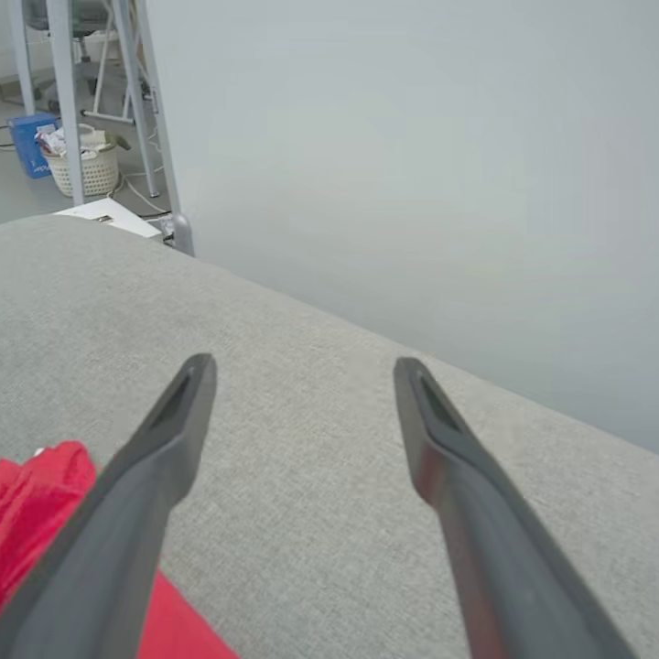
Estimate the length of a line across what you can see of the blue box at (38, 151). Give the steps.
Real size ≈ 22.6 cm
Opposite edges: (31, 115), (43, 177)
Apparent size = sqrt((43 - 31)^2 + (177 - 115)^2) = 63 px
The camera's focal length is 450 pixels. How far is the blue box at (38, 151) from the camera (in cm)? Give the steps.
Distance from the camera = focal length * real size / apparent size = 450 * 22.6 / 63 = 161.4 cm
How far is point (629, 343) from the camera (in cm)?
44.5
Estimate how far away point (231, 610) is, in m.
0.220
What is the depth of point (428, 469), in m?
0.083
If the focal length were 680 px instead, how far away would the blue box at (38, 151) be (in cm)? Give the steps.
Distance from the camera = focal length * real size / apparent size = 680 * 22.6 / 63 = 243.9 cm
